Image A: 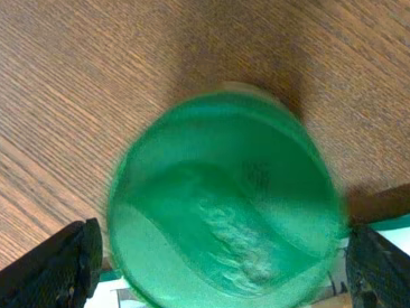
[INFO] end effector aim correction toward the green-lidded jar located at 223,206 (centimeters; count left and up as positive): [-0.3, 0.8]
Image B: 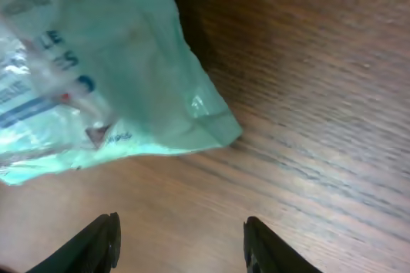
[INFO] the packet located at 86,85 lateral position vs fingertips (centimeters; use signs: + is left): 2.2
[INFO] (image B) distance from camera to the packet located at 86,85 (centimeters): 6.2
